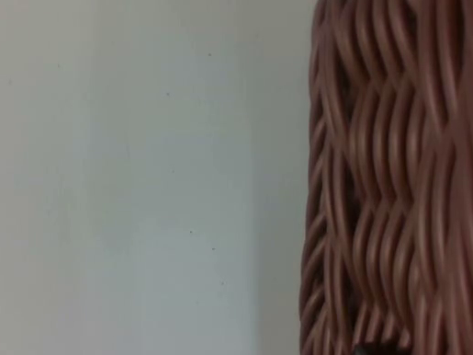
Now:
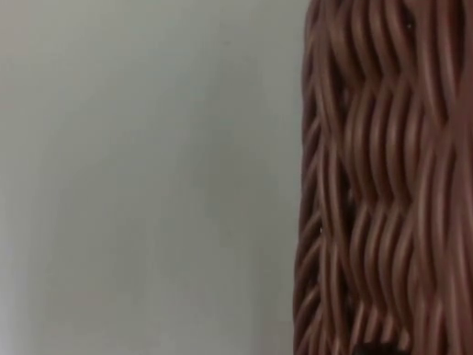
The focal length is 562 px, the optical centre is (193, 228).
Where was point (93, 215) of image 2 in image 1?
[76, 40]
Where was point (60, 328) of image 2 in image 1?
[63, 136]
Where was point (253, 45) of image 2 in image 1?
out of view
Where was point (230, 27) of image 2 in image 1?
out of view
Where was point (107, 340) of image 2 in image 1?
[105, 146]
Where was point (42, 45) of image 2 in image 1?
out of view
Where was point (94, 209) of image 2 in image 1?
[76, 34]
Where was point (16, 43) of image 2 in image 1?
out of view
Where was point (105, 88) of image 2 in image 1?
out of view
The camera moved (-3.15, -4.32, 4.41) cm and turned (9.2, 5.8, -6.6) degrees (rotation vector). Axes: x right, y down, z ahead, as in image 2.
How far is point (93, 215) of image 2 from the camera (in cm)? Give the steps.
Same point in image 1: (76, 40)
Lens distortion: small
With the camera's turn undone = (76, 40) rotated by (-9.2, -5.8, 6.6) degrees = (39, 118)
Shift in y = 118 − 215 = -97 px
Pixels from centre = 118 − 228 = -110 px
Depth = (focal length × move down − pixels from centre × move ahead) ÷ shift = (562 × (-4.32) − (-110) × 4.41) ÷ (-97) = (-2427.84 − (-485.1)) ÷ (-97) = -1942.74 ÷ (-97) = 20.0 cm
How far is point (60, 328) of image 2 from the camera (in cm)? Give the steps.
Same point in image 1: (63, 136)
Lens distortion: small
With the camera's turn undone = (63, 136) rotated by (-9.2, -5.8, 6.6) degrees = (10, 208)
Shift in y = 208 − 328 = -120 px
Pixels from centre = 208 − 228 = -20 px
Depth = (focal length × move down − pixels from centre × move ahead) ÷ shift = (562 × (-4.32) − (-20) × 4.41) ÷ (-120) = (-2427.84 − (-88.2)) ÷ (-120) = -2339.64 ÷ (-120) = 19.5 cm
